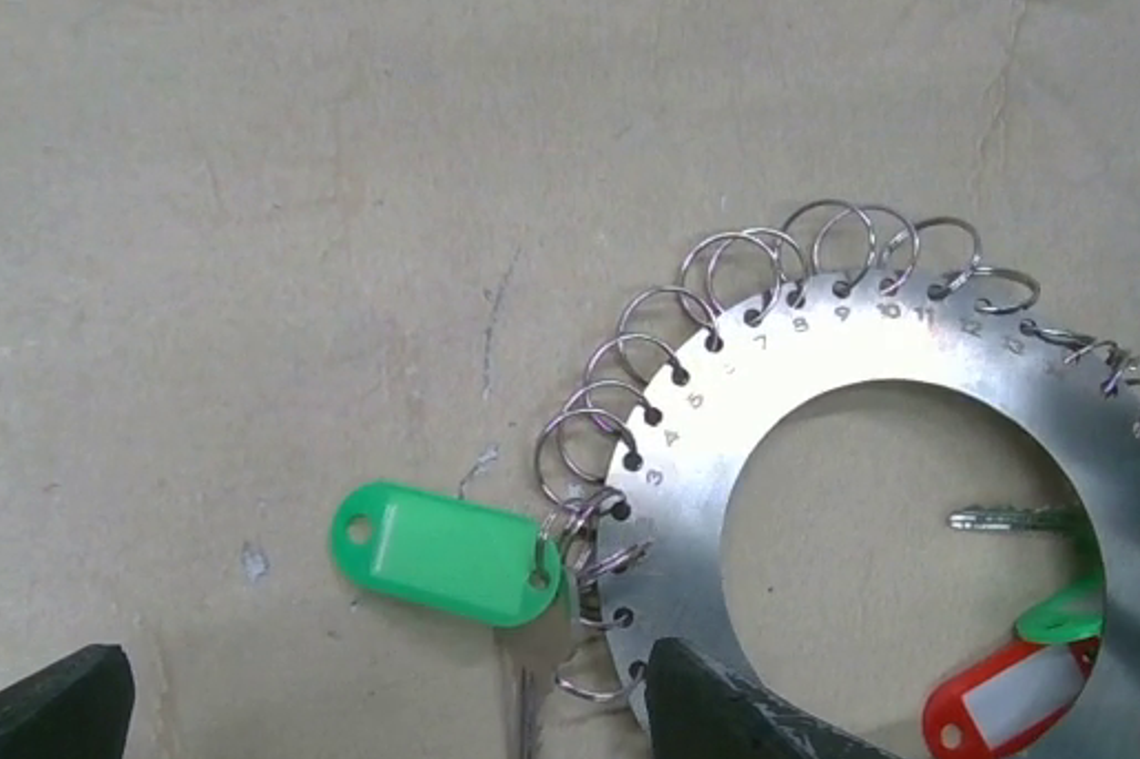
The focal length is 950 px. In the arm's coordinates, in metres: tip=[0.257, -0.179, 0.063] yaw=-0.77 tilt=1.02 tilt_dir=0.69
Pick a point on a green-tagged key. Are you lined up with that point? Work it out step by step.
Green-tagged key: pixel (443, 554)
Where the gripper would land if lowered straight down: (358, 665)
Gap right in the image ≈ 0.015 m
Gap up in the image ≈ 0.022 m
Image right, in the arm's axes = (cos(yaw), sin(yaw)) = (cos(-0.77), sin(-0.77)) = (0.718, -0.696)
Image up, in the arm's axes = (-sin(yaw), cos(yaw)) = (0.696, 0.718)
Move = gap right × image right + gap up × image up = 0.015 × (0.718, -0.696) + 0.022 × (0.696, 0.718) = (0.026, 0.005) m
Target = tip + move = (0.257, -0.179) + (0.026, 0.005) = (0.283, -0.174) m
Distance to move = √(0.026² + 0.005²) = 0.026 m
Lined up (within 0.02 m)? 0.026 ≥ 0.02, so no
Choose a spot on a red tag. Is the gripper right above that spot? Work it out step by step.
Red tag: pixel (1012, 702)
Where the gripper would land if lowered straight down: (358, 665)
Gap right in the image ≈ 0.150 m
Gap up in the image ≈ -0.008 m
Image right, in the arm's axes = (cos(yaw), sin(yaw)) = (cos(-0.77), sin(-0.77)) = (0.718, -0.696)
Image up, in the arm's axes = (-sin(yaw), cos(yaw)) = (0.696, 0.718)
Move = gap right × image right + gap up × image up = 0.150 × (0.718, -0.696) + (-0.008) × (0.696, 0.718) = (0.102, -0.110) m
Target = tip + move = (0.257, -0.179) + (0.102, -0.110) = (0.359, -0.289) m
Distance to move = √(0.102² + (-0.110)²) = 0.150 m
Lined up (within 0.02 m)? 0.150 ≥ 0.02, so no
